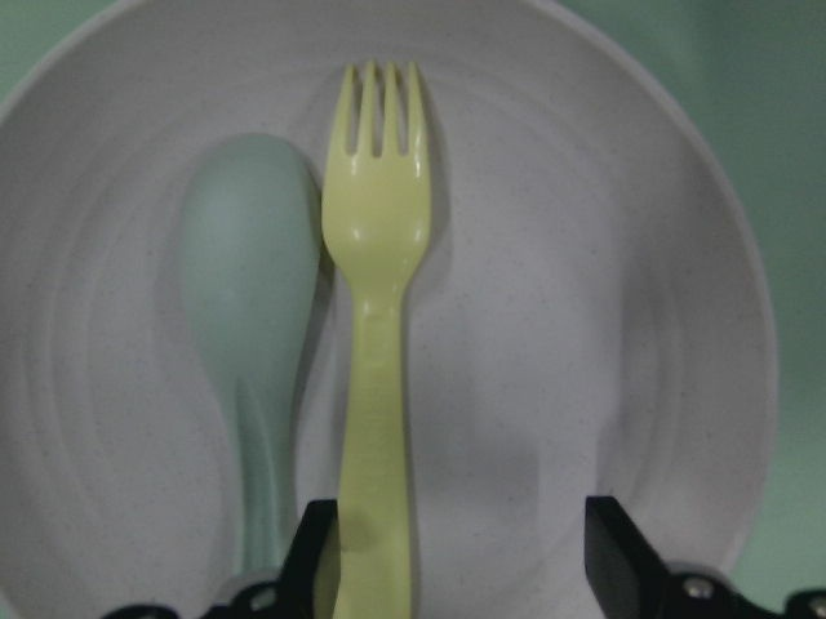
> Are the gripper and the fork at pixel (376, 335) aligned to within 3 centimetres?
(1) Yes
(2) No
2
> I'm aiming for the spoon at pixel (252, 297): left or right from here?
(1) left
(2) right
1
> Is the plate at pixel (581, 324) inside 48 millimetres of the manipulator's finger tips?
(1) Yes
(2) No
2
